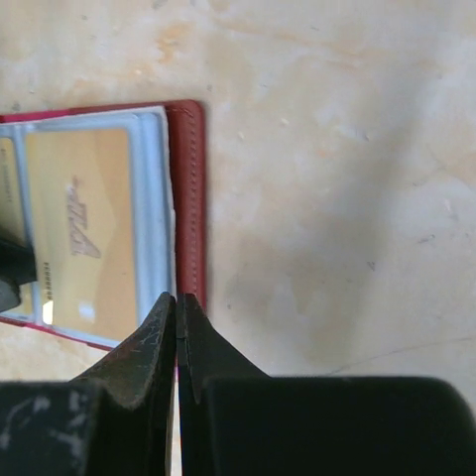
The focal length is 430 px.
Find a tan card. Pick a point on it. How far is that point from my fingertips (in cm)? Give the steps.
Where the fingertips would meet: pixel (179, 300), depth ≈ 14.9 cm
Tan card: pixel (77, 159), depth ≈ 17.1 cm
Ahead = object depth - fingertip depth = 17.1 - 14.9 = 2.2 cm
Right of the fingertips ≈ -4.1 cm
Down from the fingertips ≈ -5.3 cm
Total distance = sqrt(ahead^2 + right^2 + down^2) = sqrt(2.2^2 + (-4.1)^2 + (-5.3)^2) = 7.1 cm
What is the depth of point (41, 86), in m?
0.187
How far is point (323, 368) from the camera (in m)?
0.153
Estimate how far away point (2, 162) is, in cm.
19.7
